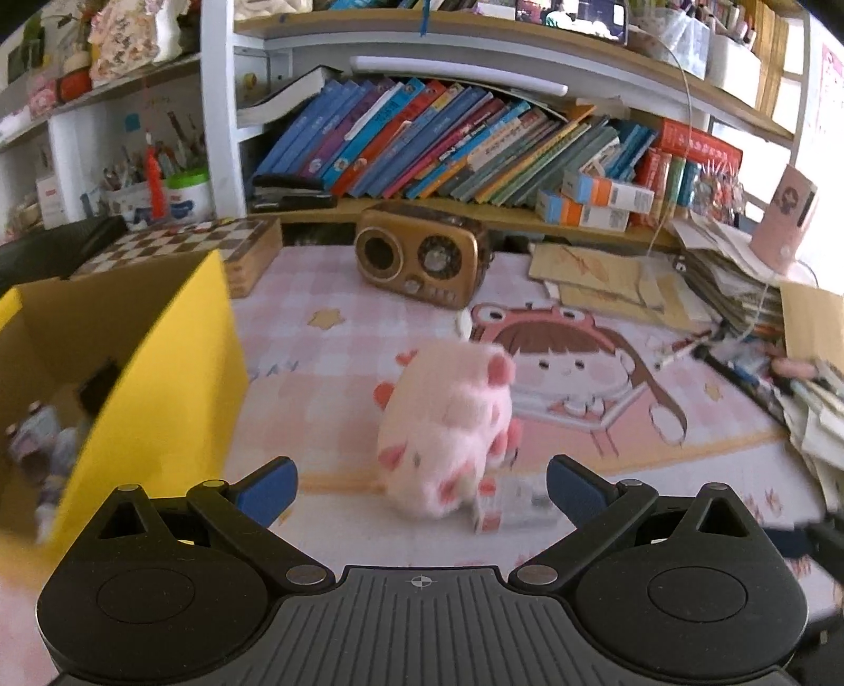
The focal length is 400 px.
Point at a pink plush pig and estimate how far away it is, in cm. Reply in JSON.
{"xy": [448, 432], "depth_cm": 19.4}
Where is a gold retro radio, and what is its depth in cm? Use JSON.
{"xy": [422, 260], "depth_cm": 36.9}
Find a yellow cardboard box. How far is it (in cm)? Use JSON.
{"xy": [153, 390], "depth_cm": 15.0}
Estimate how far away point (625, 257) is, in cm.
51.5
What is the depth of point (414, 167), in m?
0.522
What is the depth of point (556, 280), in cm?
44.6
